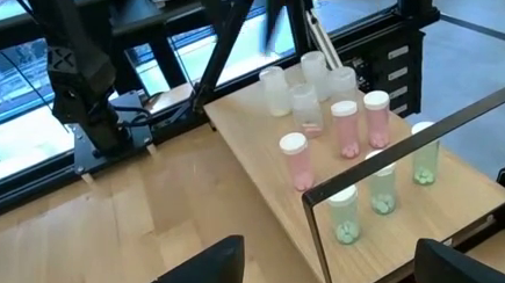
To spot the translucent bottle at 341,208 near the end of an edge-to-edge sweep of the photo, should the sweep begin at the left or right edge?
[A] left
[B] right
[A]
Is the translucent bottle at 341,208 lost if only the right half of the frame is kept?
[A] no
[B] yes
[A]
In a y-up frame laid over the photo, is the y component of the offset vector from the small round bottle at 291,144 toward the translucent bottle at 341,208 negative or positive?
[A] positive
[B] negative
[B]
